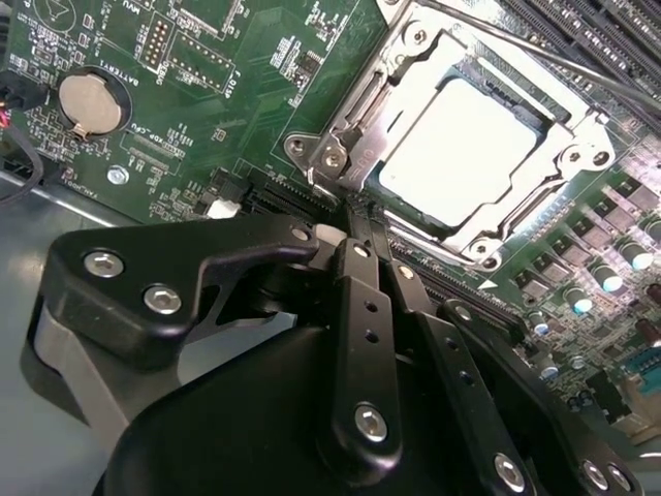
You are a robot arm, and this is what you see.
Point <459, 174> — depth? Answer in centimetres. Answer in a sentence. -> The camera is separated from point <459, 174> by 14.3 cm.
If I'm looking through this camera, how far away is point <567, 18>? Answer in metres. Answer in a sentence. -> From where the picture was taken, point <567, 18> is about 0.121 m away.
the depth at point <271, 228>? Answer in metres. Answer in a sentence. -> The z-distance from the camera to point <271, 228> is 0.106 m.
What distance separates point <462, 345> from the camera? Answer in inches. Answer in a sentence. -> The estimated depth of point <462, 345> from the camera is 3.7 in.
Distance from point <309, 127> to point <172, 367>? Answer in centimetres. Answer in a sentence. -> The real-world distance between point <172, 367> and point <309, 127> is approximately 9.7 cm.
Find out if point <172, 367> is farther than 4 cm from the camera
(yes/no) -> yes
